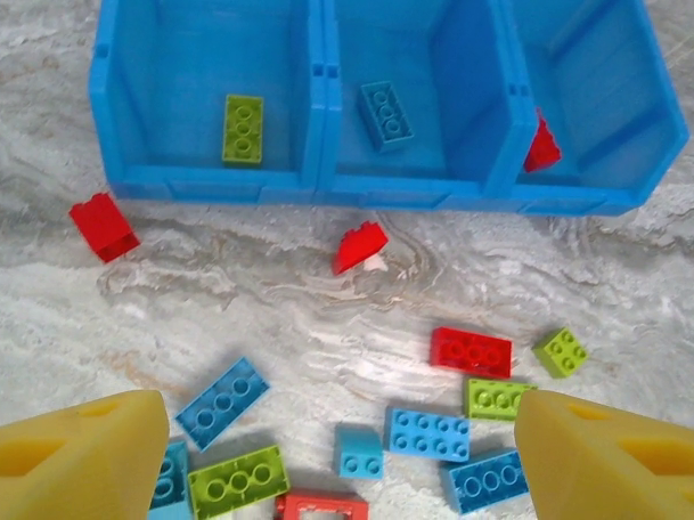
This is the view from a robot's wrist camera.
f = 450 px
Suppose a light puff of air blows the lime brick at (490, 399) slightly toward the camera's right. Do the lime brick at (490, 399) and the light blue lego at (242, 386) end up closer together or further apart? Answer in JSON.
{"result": "further apart"}
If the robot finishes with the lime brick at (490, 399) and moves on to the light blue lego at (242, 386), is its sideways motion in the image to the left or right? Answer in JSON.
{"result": "left"}
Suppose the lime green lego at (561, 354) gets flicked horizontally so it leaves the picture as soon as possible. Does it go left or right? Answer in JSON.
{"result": "right"}
